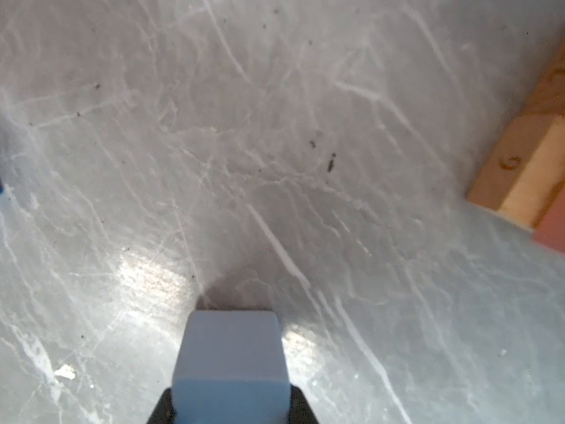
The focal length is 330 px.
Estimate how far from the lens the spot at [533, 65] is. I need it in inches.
3.9 inches
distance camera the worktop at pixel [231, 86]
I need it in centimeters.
9.3 centimeters
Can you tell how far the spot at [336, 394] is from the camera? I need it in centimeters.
12.1 centimeters
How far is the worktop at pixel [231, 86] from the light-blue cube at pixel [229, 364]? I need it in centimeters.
7.1 centimeters
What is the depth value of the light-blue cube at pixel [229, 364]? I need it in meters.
0.083 meters
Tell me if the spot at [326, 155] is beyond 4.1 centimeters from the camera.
yes
